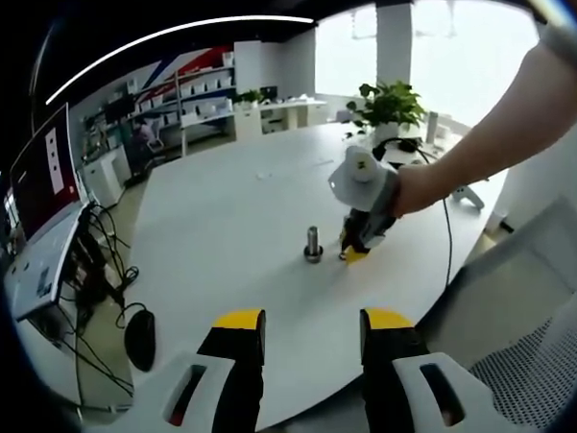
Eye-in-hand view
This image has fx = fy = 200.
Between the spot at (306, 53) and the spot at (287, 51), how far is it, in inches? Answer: approximately 37.7 inches
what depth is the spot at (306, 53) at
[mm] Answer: approximately 3550 millimeters
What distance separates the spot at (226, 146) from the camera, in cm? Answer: approximately 105.7 centimeters
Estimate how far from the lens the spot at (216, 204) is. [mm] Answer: approximately 557 millimeters
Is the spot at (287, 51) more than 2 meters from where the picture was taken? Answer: yep
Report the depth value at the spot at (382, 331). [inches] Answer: approximately 3.0 inches
